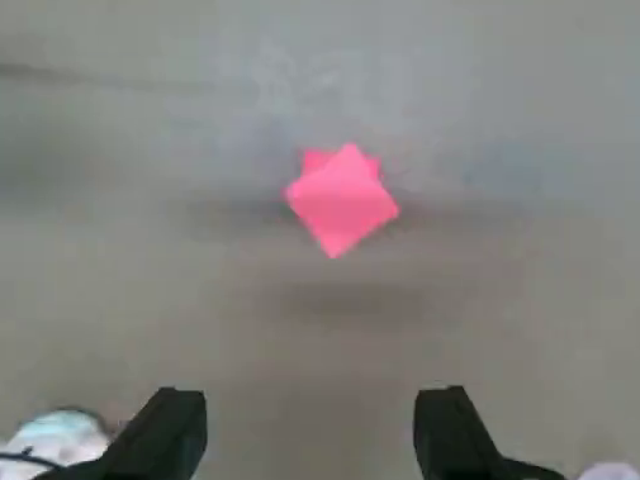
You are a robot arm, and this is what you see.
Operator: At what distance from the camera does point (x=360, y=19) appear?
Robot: Approx. 17.2 inches.
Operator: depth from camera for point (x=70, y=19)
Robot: Approx. 17.5 inches.
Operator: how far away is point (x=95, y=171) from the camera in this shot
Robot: Approx. 18.5 inches.
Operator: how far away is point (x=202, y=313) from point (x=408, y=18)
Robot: Approx. 13.4 inches.
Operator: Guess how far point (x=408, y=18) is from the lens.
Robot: Approx. 17.1 inches.
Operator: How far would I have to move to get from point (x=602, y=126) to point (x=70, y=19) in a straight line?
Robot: Approx. 19.5 inches.
